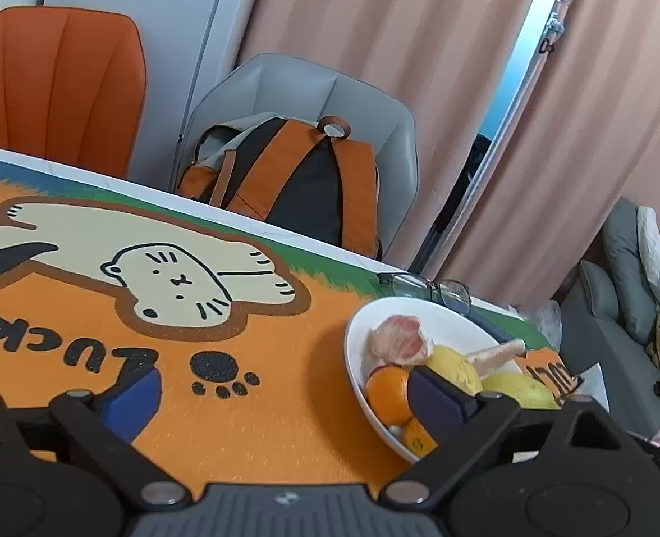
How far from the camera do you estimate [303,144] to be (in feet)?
2.452

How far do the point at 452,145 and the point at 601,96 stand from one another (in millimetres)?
747

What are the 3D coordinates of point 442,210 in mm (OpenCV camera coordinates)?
(494, -252, 1772)

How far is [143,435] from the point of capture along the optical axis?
0.231 metres

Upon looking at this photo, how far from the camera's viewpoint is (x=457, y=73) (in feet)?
4.570

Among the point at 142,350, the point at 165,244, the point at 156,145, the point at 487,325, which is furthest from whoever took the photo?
the point at 156,145

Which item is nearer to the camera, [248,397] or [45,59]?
[248,397]

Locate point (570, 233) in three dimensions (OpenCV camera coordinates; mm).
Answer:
(1175, -167, 1786)

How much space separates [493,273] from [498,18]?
112.5 centimetres

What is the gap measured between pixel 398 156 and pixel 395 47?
77.9 centimetres

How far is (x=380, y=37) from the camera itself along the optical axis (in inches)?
51.39

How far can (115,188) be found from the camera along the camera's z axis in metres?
0.444

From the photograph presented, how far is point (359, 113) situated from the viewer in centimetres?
82.5

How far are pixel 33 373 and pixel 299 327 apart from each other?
0.753 feet

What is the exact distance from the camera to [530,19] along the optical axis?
1.304 meters

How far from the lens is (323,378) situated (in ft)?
1.110

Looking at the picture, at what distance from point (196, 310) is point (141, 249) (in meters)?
0.094

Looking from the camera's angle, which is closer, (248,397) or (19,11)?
(248,397)

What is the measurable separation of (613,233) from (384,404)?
6.808ft

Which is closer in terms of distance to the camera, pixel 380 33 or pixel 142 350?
pixel 142 350

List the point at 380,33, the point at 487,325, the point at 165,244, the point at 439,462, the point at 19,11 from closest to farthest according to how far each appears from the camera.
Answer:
1. the point at 439,462
2. the point at 165,244
3. the point at 487,325
4. the point at 19,11
5. the point at 380,33

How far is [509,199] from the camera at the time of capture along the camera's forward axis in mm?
1651

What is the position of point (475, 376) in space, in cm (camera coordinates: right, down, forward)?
(11.7, 8.4, 31.0)
